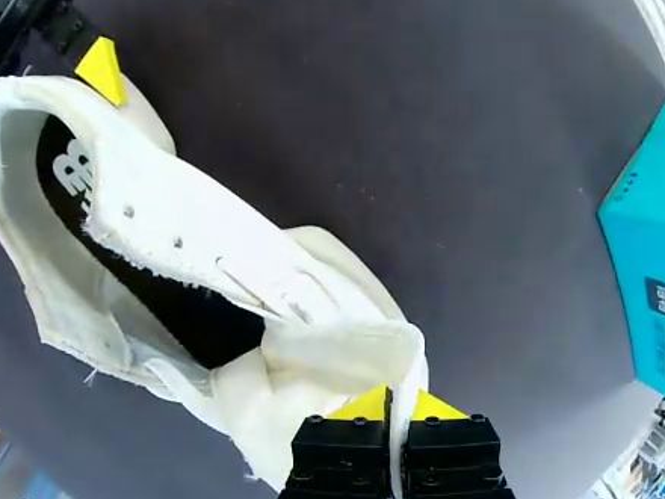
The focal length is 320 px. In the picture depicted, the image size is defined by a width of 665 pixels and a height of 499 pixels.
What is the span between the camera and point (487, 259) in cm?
21.0

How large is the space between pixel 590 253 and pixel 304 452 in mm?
299

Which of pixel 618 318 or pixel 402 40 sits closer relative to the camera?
pixel 402 40

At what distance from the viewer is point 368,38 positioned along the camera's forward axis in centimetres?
16.9

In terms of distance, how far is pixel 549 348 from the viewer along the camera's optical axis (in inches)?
9.48

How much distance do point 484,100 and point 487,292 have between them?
14.2 centimetres

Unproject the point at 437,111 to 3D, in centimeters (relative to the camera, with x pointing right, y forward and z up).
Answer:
(6.4, 18.5, 9.1)

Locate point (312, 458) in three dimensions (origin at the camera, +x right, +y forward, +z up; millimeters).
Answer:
(-8, 72, -55)

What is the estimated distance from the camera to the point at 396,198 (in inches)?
7.56

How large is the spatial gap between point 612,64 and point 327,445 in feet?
1.315

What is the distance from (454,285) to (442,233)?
3.9cm

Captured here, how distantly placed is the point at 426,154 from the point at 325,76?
0.265ft

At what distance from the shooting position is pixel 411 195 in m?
0.193

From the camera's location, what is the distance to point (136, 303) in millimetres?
174

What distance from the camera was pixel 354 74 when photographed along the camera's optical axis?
0.569 feet

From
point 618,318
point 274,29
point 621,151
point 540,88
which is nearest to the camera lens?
point 274,29

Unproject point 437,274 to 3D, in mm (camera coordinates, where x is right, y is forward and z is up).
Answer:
(70, 206, -17)

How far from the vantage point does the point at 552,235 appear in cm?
21.6

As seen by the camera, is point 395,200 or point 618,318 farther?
point 618,318

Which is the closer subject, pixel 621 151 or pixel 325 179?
pixel 325 179

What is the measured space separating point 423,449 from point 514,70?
0.250m

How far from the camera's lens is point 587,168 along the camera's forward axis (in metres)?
0.210

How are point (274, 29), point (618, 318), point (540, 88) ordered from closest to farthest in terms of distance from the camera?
1. point (274, 29)
2. point (540, 88)
3. point (618, 318)
